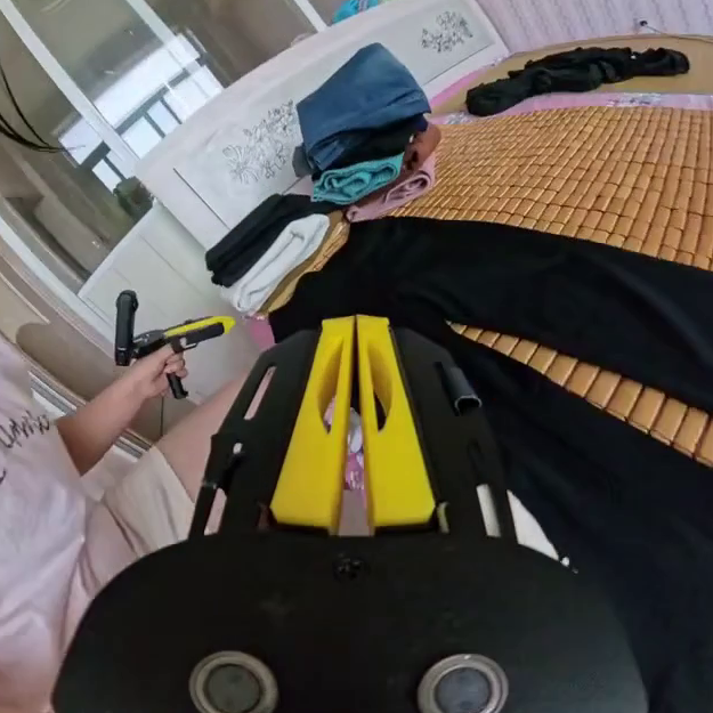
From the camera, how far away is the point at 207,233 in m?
1.005

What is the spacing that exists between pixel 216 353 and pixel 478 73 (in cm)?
181.9

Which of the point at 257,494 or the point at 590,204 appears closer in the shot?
the point at 257,494

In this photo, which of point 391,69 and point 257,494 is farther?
point 391,69

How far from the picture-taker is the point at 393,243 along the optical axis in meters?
0.608

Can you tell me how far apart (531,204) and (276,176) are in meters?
0.908

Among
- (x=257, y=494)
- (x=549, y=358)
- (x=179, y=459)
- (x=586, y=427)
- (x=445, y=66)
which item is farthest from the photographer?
(x=445, y=66)

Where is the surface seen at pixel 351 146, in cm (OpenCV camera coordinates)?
(-1.0, -45.4, 60.3)

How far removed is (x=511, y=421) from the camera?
298 mm

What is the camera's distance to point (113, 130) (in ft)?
2.583

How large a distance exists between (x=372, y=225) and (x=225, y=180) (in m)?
0.636

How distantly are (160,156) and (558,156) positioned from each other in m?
1.177

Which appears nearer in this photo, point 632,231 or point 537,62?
point 632,231

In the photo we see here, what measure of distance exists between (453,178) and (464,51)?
1192 mm

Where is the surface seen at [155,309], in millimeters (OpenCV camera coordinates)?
(-836, -176, 1171)

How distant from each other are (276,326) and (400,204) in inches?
15.89

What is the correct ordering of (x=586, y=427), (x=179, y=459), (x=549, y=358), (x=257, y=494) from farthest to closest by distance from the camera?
1. (x=179, y=459)
2. (x=549, y=358)
3. (x=586, y=427)
4. (x=257, y=494)

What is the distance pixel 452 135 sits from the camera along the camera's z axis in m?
0.816

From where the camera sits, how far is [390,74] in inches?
20.31

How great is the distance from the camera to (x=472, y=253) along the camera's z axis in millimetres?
464

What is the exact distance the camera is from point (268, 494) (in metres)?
0.064

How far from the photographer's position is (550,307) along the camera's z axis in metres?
0.336

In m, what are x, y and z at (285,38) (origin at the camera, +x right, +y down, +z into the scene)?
(-0.301, -1.317, 0.899)
